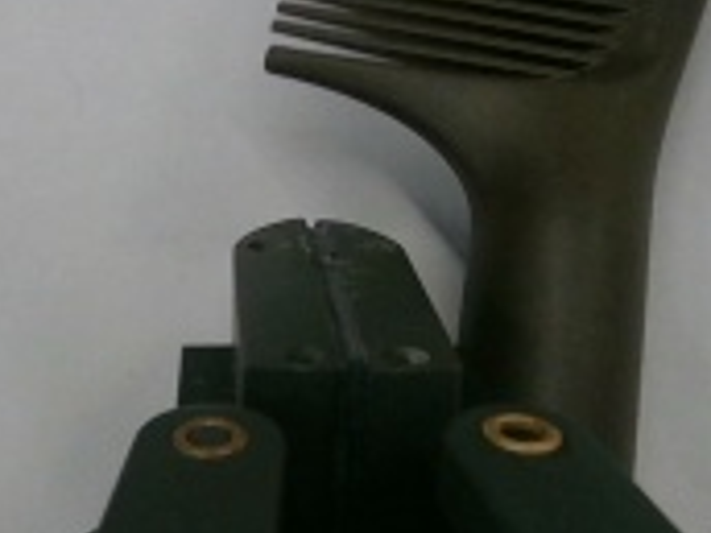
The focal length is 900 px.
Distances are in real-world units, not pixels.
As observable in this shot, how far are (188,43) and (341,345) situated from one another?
7.0 cm

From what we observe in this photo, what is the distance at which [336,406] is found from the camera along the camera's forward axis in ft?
0.247

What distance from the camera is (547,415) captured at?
0.075 m

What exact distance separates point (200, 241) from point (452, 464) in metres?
0.061

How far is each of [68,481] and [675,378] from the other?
0.074 metres

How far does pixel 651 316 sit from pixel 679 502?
21mm

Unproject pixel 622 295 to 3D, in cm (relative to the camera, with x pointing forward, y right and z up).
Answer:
(10.1, 2.8, -0.3)

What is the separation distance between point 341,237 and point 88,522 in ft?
0.156

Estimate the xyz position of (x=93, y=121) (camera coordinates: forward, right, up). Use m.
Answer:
(0.130, -0.039, 0.021)

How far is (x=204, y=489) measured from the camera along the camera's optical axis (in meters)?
0.063

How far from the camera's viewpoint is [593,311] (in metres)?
0.096

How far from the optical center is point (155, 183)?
12.4 cm

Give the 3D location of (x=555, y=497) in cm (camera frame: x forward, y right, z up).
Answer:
(6.4, 1.4, -1.6)

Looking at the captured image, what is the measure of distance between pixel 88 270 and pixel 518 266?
59 mm

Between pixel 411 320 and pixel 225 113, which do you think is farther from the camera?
pixel 225 113

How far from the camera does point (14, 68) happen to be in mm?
136

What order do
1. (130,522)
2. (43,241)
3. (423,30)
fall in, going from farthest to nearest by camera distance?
(43,241), (423,30), (130,522)

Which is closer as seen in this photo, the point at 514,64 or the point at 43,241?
the point at 514,64

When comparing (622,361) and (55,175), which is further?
(55,175)

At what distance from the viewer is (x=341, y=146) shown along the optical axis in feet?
0.397

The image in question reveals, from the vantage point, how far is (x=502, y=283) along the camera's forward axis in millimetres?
96

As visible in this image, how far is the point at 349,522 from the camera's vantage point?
0.249 ft

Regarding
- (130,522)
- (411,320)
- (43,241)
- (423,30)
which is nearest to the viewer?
(130,522)
